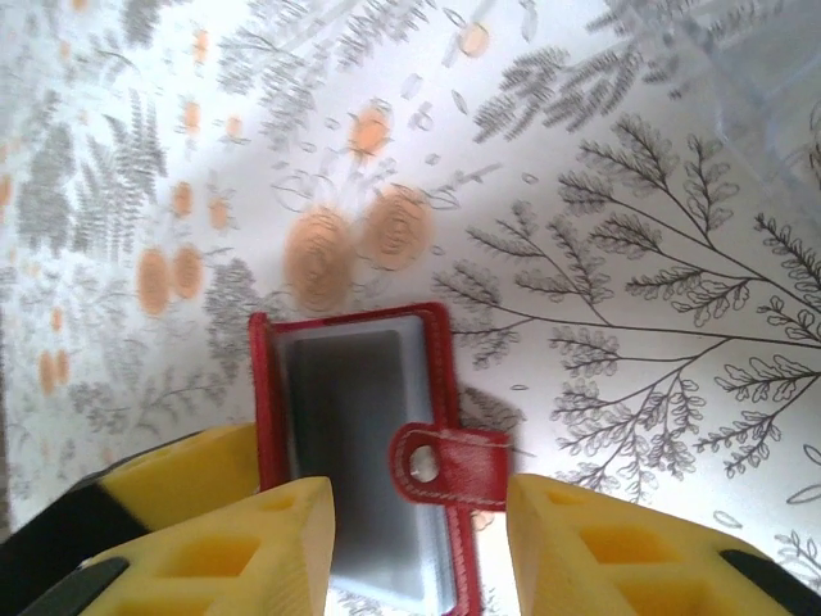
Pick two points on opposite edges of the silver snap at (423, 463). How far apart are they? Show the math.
Physical size ~ 1.0 cm
Edge pixels: (421, 447), (426, 481)
Size in pixels = sqrt((426 - 421)**2 + (481 - 447)**2) = 34 px
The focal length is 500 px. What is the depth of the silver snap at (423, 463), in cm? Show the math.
Distance from the camera = focal length * physical size / size in pixels = 500 * 1.0 / 34 = 14.7 cm
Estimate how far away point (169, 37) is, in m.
0.274
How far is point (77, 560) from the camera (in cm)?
17.4
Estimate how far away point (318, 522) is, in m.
0.082
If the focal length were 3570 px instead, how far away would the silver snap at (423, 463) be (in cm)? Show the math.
Distance from the camera = focal length * physical size / size in pixels = 3570 * 1.0 / 34 = 105.0 cm
